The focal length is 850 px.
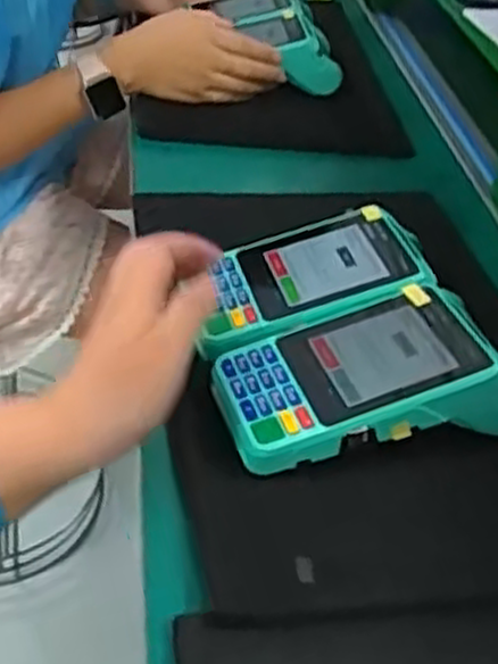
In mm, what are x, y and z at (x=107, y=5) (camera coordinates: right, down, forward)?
(-160, -372, 912)

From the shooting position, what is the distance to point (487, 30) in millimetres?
742

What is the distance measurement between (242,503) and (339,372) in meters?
0.091

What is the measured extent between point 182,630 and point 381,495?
0.127 m

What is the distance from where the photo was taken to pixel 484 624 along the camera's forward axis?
434mm

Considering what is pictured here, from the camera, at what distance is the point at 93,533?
51.20 inches

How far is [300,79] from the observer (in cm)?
79.8

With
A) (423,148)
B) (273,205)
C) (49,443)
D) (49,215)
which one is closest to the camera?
(49,443)

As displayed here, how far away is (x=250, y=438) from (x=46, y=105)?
0.416 meters

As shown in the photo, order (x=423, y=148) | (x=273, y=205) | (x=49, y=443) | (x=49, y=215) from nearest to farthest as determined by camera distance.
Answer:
(x=49, y=443), (x=273, y=205), (x=423, y=148), (x=49, y=215)

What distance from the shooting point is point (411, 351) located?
1.625ft

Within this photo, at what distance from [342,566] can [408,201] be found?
0.354 m

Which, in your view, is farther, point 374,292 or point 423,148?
point 423,148

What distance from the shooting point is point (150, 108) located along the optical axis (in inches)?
31.08

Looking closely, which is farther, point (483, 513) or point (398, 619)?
point (483, 513)

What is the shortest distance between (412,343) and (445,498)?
81 mm

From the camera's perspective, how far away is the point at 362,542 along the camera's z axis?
45.8 centimetres

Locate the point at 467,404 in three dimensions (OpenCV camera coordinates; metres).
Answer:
(0.114, 0.035, 0.488)

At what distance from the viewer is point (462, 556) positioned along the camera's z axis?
0.457m

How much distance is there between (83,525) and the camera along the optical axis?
1295 mm

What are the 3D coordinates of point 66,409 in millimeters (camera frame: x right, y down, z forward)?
(-91, 37, 427)

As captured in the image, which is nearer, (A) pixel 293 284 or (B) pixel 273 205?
(A) pixel 293 284

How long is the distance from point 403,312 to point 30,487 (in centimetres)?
23.2
